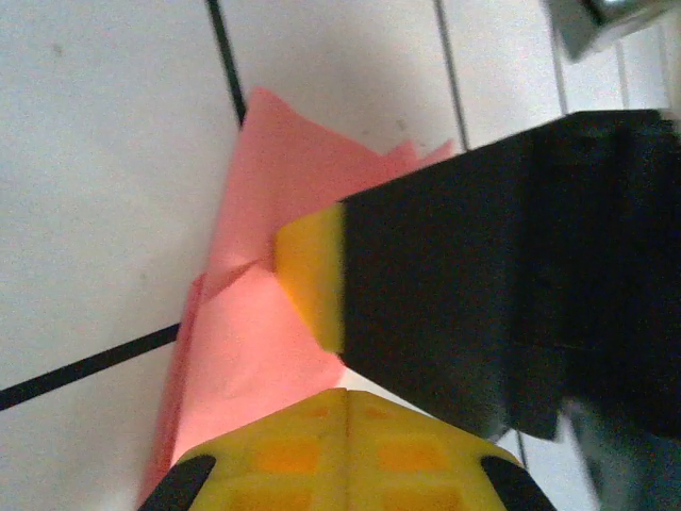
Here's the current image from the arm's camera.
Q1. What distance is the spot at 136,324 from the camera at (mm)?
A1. 100 mm.

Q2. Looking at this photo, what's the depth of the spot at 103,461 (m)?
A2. 0.095 m.

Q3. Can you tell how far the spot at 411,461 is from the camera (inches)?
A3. 2.9 in.

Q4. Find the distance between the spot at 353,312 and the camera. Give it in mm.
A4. 88 mm.

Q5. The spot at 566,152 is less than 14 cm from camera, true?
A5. Yes.

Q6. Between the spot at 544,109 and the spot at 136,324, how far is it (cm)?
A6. 22.3 cm.

